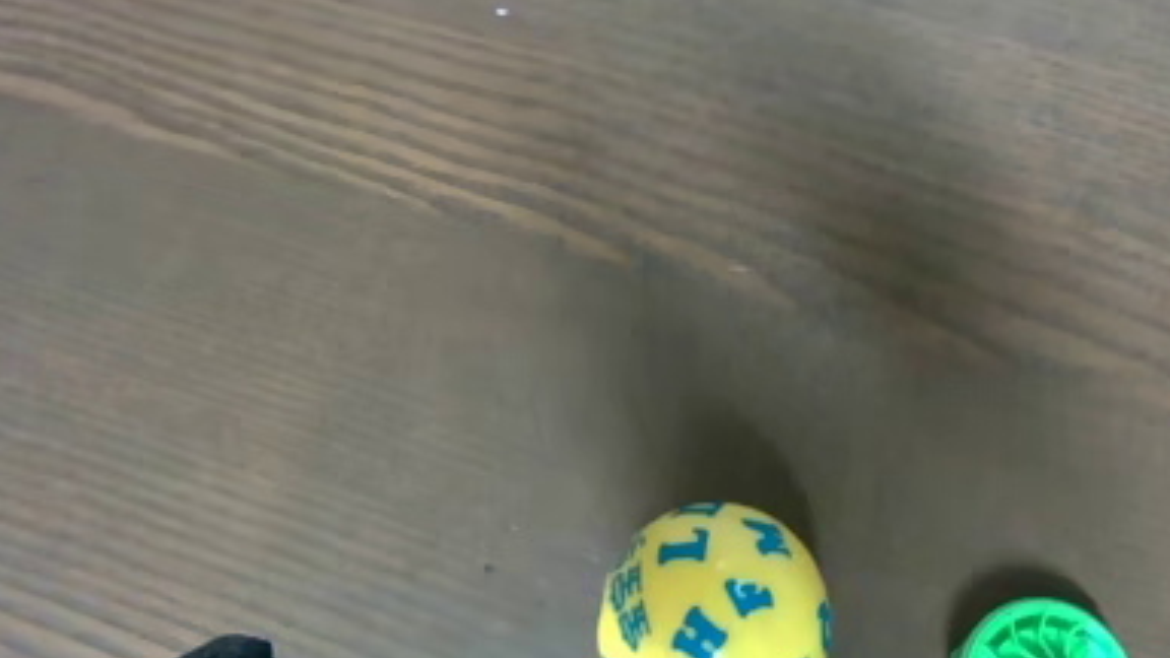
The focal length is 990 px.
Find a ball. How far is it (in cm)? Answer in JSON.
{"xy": [717, 601], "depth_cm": 25.2}
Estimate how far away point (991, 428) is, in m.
0.340
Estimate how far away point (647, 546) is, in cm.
26.8
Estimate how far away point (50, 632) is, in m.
0.305
